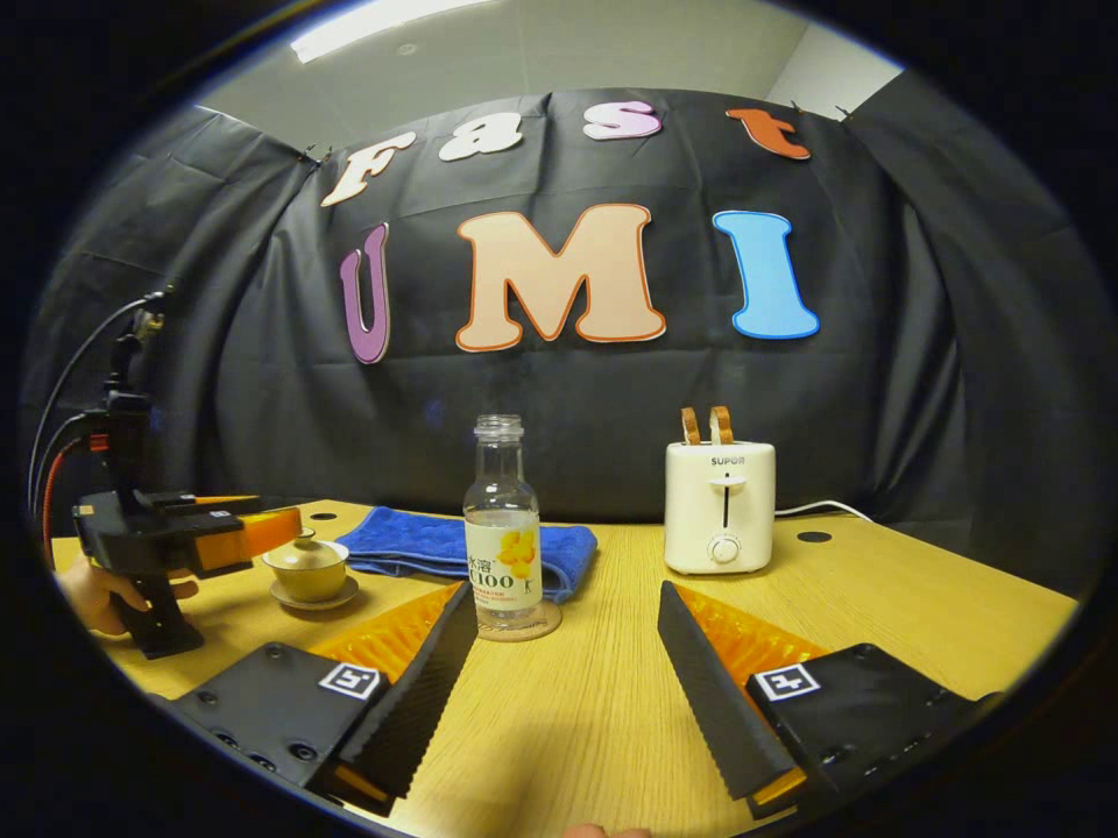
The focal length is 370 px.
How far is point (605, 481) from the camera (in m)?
0.640
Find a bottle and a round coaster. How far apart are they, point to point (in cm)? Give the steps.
Bottle: pixel (500, 508), depth ≈ 27.8 cm
Round coaster: pixel (546, 624), depth ≈ 28.4 cm
Offset in the image plane ≈ 13.0 cm
Depth offset = 28.4 - 27.8 = 0.6 cm
Total distance = √(offset in the image plane² + depth offset²) = √(13.0² + 0.6²) = 13.0 cm
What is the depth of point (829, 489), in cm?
55.6
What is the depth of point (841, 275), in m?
0.525
